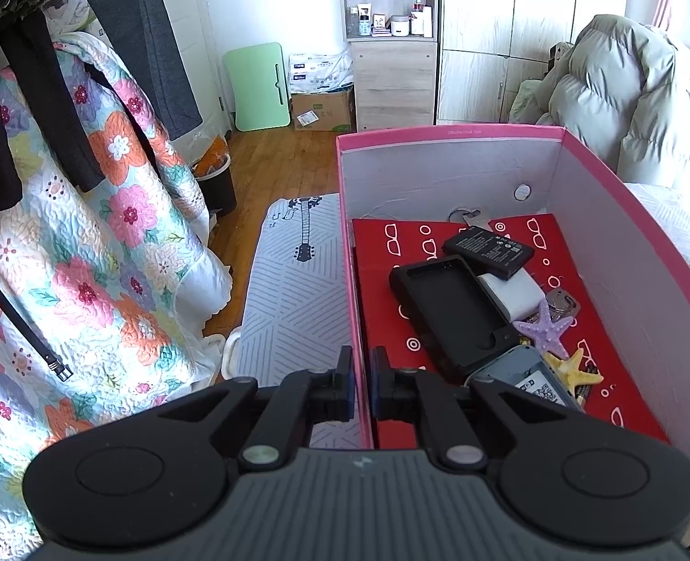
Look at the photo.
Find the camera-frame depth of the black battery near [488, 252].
0.246 meters

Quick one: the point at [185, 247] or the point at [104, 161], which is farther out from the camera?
the point at [185, 247]

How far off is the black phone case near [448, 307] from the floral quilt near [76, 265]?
0.659 meters

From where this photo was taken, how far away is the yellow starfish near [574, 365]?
0.193 meters

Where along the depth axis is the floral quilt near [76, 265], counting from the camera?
0.521 meters

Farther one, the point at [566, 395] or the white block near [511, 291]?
the white block near [511, 291]

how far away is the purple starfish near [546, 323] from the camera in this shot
0.212 meters

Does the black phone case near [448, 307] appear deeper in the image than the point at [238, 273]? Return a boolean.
false

